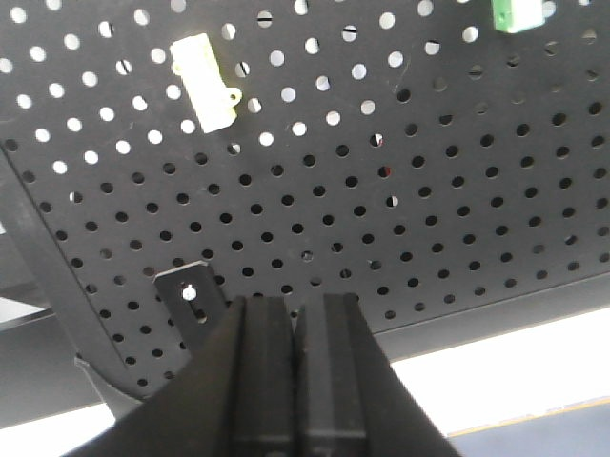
How far from the camera would you say the point at <409, 394> is? Use inches. A rough figure will do. Leave out the unit.

3

How far is the point at <317, 367> to the point at <171, 411>? Use inches. A rough figure will do. Leave out the unit.

1

How far away does the point at <358, 388> sit from the point where this was shot? Use inches. A rough figure will do. Leave out the unit.

3

Camera-to-point at <375, 440> range? Use inches. A rough figure will do. Leave out the unit.

3

Tell me the distance from the camera to the point at <389, 420>. Use inches. A rough figure will do. Leave out the unit.

3

How far does the camera sit from the point at <319, 328>? Use inches. A rough figure will do. Leave out the unit.

4

Work out how far the point at <317, 367> is from the camera's viewpoint. Use inches. A rough figure will do. Leave out the unit.

3

The point at <171, 411> is less than 2 inches from camera, true? Yes or no?

no

